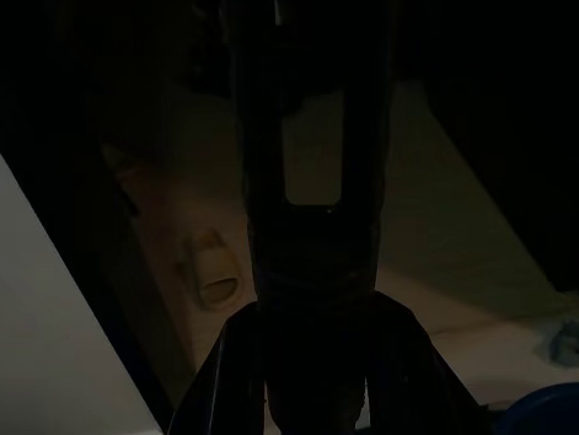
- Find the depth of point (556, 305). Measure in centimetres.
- Around 92.0 cm.
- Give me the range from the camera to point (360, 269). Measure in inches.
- The camera is 3.0 in from point (360, 269).
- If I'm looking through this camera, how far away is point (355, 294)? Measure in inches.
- It's about 3.1 in away.
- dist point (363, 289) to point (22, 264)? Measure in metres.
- That's roughly 0.493 m.
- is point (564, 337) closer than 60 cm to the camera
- No.
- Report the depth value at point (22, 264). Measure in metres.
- 0.486 m.
